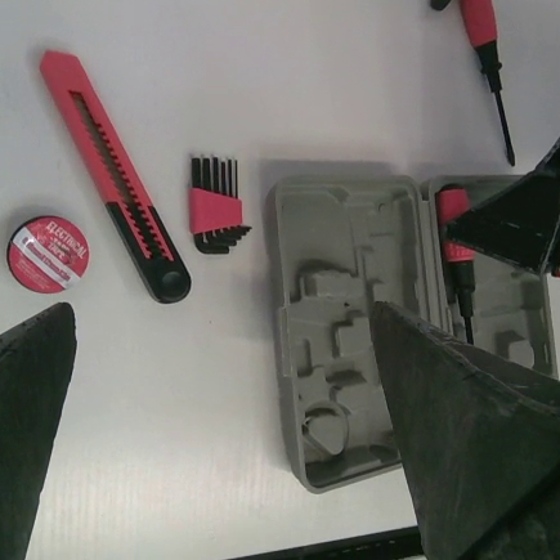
**Question:** Which is it for the small thin screwdriver @ (x=476, y=1) to reach the round red disc @ (x=48, y=255): farther from the camera, or closer to it?
**Answer:** closer

**Question:** Does the red-and-black utility knife @ (x=168, y=281) have a width smaller than 4.3 cm? (yes/no)
**Answer:** Yes

**Question:** Does the round red disc @ (x=48, y=255) measure over 7.8 cm across? (yes/no)
**Answer:** No

**Question:** Quick one: in the image, is the case @ (x=353, y=240) right of the small thin screwdriver @ (x=476, y=1) or left of it?
**Answer:** left

**Question:** If the robot picked up the round red disc @ (x=48, y=255), would it need to carry it left or right to reach the red-and-black utility knife @ (x=168, y=281)?
**Answer:** right

